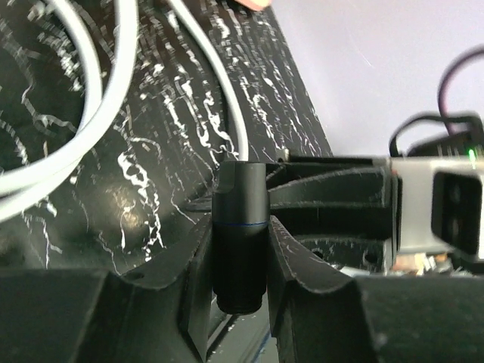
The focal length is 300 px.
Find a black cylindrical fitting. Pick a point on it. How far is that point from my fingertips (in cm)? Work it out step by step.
Where the fingertips would meet: at (239, 222), depth ~ 14.9 cm
Black cylindrical fitting: at (240, 220), depth ~ 11.7 cm
Forward = object depth - fingertip depth = 11.7 - 14.9 = -3.2 cm
Right of the fingertips ~ 0.1 cm
Down from the fingertips ~ -0.5 cm
Total distance = sqrt(forward**2 + right**2 + down**2) = sqrt((-3.2)**2 + 0.1**2 + (-0.5)**2) = 3.2 cm
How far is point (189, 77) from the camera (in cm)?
42.4
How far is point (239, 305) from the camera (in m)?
0.117
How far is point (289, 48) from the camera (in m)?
0.736
